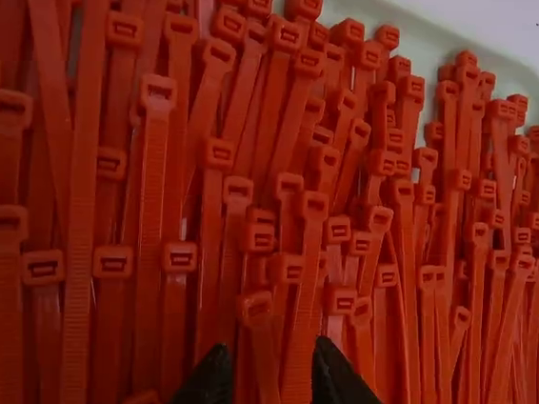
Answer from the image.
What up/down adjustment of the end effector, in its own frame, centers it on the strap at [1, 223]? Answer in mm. Up: 36mm.
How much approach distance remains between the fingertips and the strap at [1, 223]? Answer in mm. 5mm.
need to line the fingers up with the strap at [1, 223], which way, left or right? Left.
